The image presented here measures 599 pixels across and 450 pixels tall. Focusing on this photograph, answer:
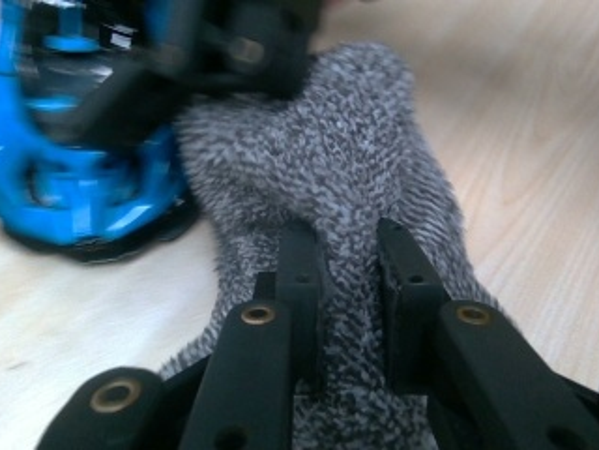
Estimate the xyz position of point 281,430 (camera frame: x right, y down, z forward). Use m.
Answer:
(-0.002, 0.024, 0.047)

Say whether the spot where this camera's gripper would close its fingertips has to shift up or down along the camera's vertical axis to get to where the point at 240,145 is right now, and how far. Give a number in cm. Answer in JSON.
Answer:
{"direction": "up", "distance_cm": 2.5}

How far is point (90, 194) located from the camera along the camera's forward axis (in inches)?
5.09

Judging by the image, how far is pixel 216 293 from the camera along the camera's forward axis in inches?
5.71

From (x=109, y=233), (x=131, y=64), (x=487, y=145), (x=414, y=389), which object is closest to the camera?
(x=414, y=389)

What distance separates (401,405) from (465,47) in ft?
0.645

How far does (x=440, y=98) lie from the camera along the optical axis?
0.643ft

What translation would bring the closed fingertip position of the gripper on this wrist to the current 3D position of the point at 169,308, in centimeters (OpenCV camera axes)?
(-5.5, 2.1, 2.7)

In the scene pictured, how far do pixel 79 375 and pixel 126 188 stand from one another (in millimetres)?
62

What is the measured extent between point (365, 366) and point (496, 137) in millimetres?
157

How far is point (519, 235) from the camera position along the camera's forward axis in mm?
176

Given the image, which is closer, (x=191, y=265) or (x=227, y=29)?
(x=227, y=29)

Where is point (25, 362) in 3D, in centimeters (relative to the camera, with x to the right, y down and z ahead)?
(-8.6, 4.3, 12.8)

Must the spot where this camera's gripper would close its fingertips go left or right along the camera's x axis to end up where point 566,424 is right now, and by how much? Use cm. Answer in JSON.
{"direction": "right", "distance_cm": 2.0}

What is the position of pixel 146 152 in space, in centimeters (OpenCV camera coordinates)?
(-5.0, -2.3, 13.2)

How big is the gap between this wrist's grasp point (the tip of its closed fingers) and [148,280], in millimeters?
71

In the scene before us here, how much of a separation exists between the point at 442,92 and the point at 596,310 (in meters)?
0.118

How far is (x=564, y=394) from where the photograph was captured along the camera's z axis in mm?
50

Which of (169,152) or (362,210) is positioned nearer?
(362,210)

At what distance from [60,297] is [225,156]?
87 mm

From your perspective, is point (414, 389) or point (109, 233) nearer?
point (414, 389)

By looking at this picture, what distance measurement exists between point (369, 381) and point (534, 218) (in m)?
0.142

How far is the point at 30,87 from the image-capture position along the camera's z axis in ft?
0.440

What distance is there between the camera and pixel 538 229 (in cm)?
17.9

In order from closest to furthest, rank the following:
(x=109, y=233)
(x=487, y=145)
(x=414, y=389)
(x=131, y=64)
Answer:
(x=414, y=389), (x=131, y=64), (x=109, y=233), (x=487, y=145)

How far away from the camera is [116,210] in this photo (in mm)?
132

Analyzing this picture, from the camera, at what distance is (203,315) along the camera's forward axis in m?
0.142
